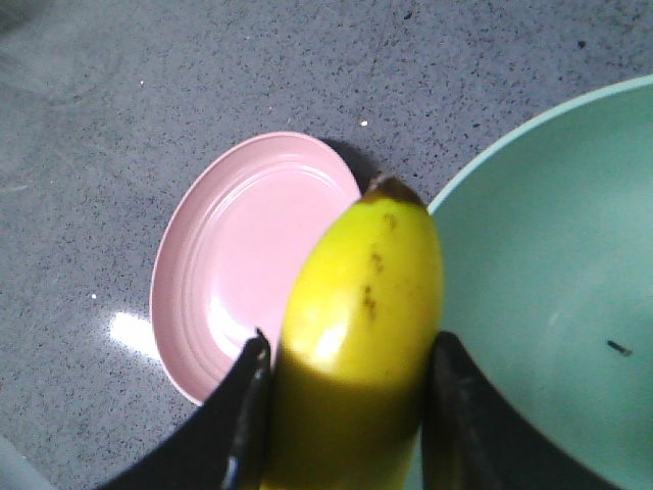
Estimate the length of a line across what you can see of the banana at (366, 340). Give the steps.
Actual size: about 3.0 cm
Edges: (284, 324), (429, 353)
Apparent size = sqrt((429 - 284)^2 + (353 - 324)^2) = 148 px
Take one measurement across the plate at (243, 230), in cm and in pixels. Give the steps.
Actual size: about 19.5 cm
Edges: (170, 379), (304, 135)
Apparent size = sqrt((304 - 170)^2 + (379 - 135)^2) = 278 px
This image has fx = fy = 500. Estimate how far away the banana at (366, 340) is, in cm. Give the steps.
Depth = focal length * actual size / apparent size = 500 * 3.0 / 148 = 10.1 cm
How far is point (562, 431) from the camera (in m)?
0.225
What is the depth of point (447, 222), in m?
0.208
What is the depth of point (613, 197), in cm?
21.0
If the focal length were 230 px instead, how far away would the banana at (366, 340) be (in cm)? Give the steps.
Depth = focal length * actual size / apparent size = 230 * 3.0 / 148 = 4.7 cm
